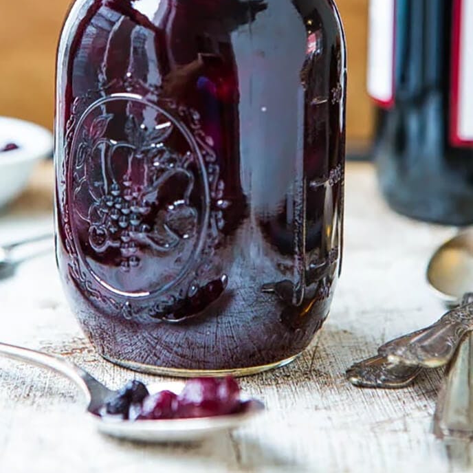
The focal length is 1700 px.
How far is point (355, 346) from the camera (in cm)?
48.6
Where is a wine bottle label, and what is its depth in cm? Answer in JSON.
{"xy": [381, 25], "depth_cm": 63.3}
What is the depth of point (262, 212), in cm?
44.4
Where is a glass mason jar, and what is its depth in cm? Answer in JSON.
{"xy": [202, 130], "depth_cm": 43.6}
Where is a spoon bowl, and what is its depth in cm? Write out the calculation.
Pixel: (177, 425)
Edge pixels: (99, 430), (264, 412)
Size in pixels = sqrt((264 - 99)**2 + (430 - 412)**2) = 166 px
Real size ~ 4.0 cm
Depth = focal length * real size / size in pixels = 1700 * 4.0 / 166 = 41.0 cm
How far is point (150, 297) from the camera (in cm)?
44.6
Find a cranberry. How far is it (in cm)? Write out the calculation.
Pixel: (209, 397)
Edge pixels: (178, 403), (240, 392)
Size in pixels = sqrt((240 - 178)**2 + (403 - 392)**2) = 63 px
Real size ~ 1.5 cm
Depth = focal length * real size / size in pixels = 1700 * 1.5 / 63 = 40.5 cm
